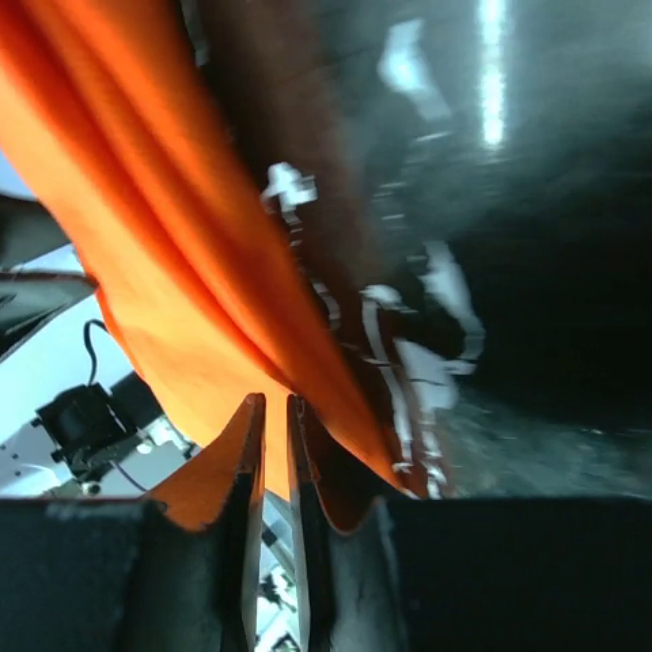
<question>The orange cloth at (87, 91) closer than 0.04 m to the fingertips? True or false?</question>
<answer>False.</answer>
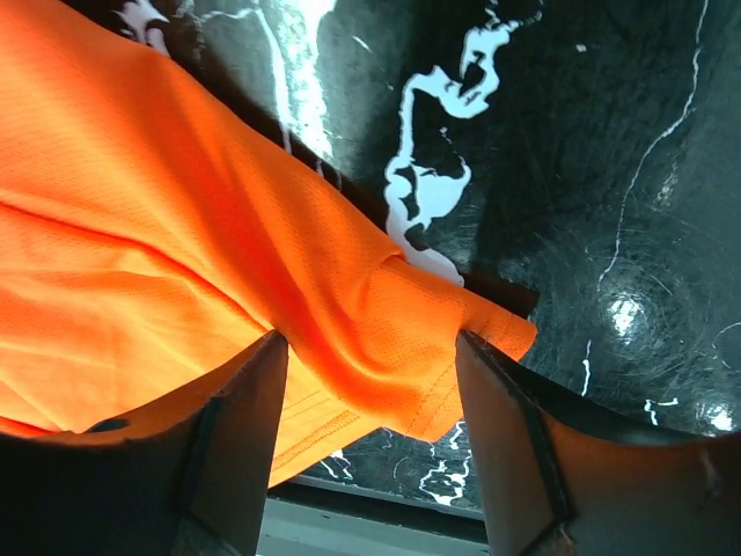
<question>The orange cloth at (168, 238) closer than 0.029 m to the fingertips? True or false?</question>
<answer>False.</answer>
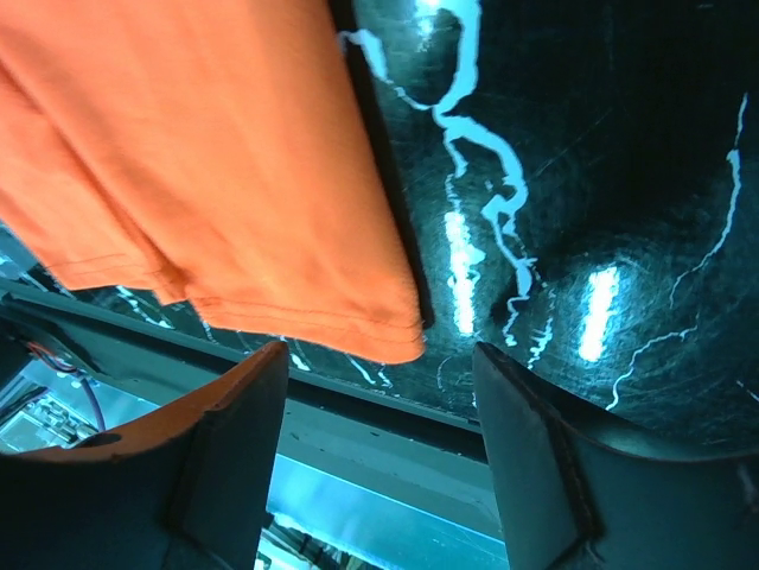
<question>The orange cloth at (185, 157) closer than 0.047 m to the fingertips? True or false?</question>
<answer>False.</answer>
